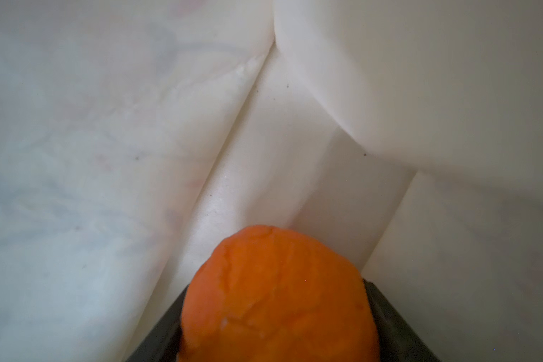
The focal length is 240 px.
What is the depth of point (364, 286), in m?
0.081
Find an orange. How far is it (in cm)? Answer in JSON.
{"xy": [275, 309], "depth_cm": 6.4}
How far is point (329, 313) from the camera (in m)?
0.066
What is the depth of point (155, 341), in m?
0.064
